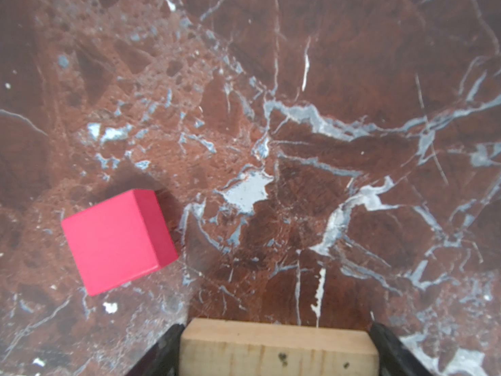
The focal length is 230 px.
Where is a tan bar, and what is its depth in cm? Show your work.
Position in the image: (278, 362)
Edge pixels: (179, 362), (378, 362)
Span in pixels = 378 - 179 = 199 px
True span: about 7.4 cm
Distance = focal length * true span / span in pixels = 230 * 7.4 / 199 = 8.6 cm
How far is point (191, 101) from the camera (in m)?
0.098
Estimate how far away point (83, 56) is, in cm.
9.9
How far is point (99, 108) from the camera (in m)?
0.099
